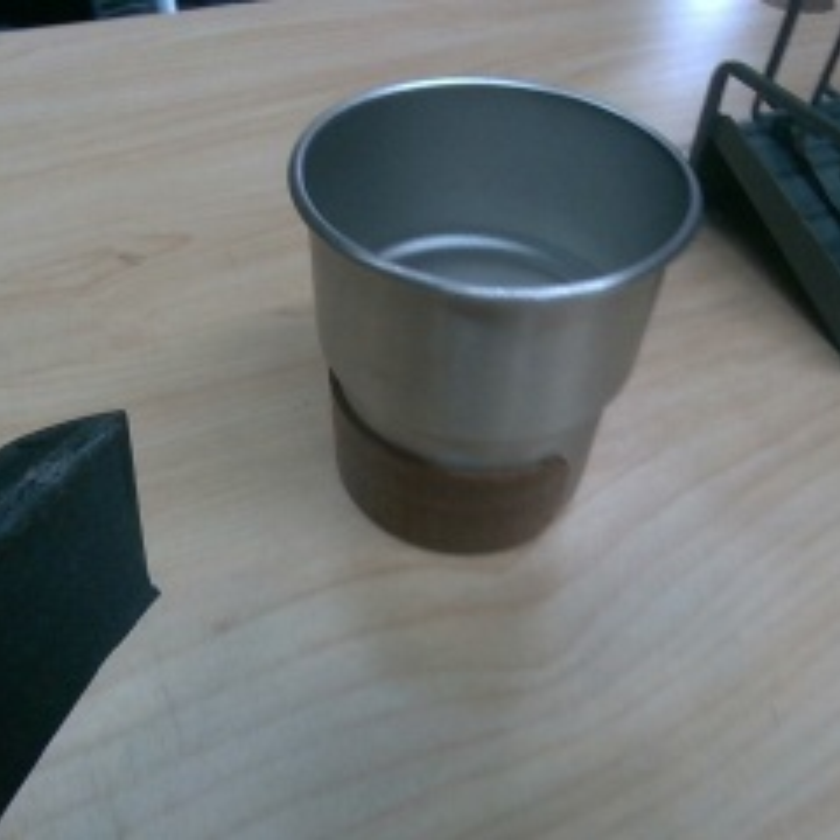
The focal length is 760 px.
<question>What does the round steel cup measure lengthwise?</question>
<answer>End to end, the round steel cup spans about 10.5 cm.</answer>
<question>How much jaw opening does the round steel cup require?</question>
<answer>To grasp the round steel cup, the gripper must open about 6.7 cm.</answer>
